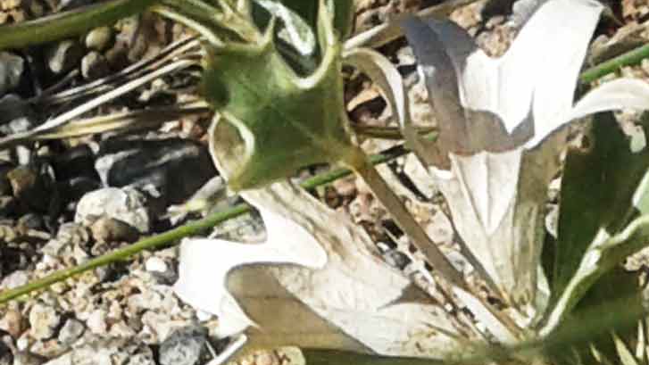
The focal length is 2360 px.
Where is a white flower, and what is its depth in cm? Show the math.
Pixel: (510, 128)
Endpoints: (483, 270), (542, 5)
Size in the image = √((542 − 483)² + (270 − 5)²) = 271 px
Actual size ≈ 3.4 cm
Depth = focal length × actual size ÷ size in the image = 2360 × 3.4 ÷ 271 = 29.6 cm
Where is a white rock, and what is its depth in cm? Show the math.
Pixel: (114, 207)
Endpoints: (78, 203), (148, 211)
Size in the image = √((148 − 78)² + (211 − 203)²) = 70 px
Actual size ≈ 1.1 cm
Depth = focal length × actual size ÷ size in the image = 2360 × 1.1 ÷ 70 = 37.1 cm
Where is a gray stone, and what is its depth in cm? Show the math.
Pixel: (155, 167)
Endpoints: (96, 161), (215, 173)
Size in the image = √((215 − 96)² + (173 − 161)²) = 120 px
Actual size ≈ 1.9 cm
Depth = focal length × actual size ÷ size in the image = 2360 × 1.9 ÷ 120 = 37.4 cm
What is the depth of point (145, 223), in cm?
37.2
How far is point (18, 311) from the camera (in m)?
0.367
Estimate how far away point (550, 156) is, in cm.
29.4
